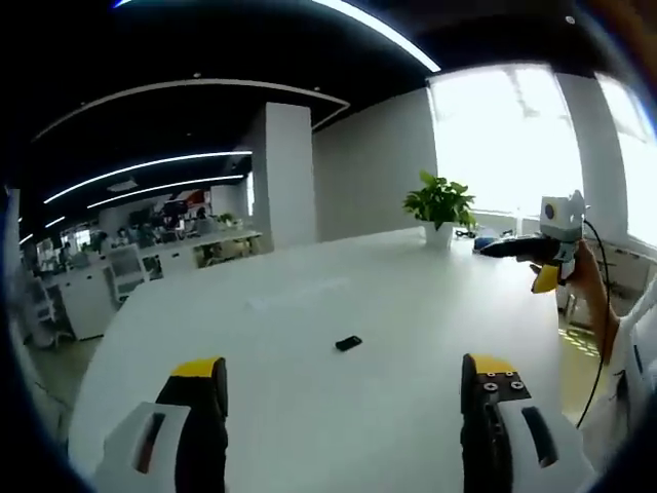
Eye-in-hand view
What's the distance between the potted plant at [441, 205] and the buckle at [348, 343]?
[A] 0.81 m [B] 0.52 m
A
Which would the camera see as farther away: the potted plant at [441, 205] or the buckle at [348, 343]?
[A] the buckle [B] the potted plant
B
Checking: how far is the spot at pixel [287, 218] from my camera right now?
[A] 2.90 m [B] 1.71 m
A
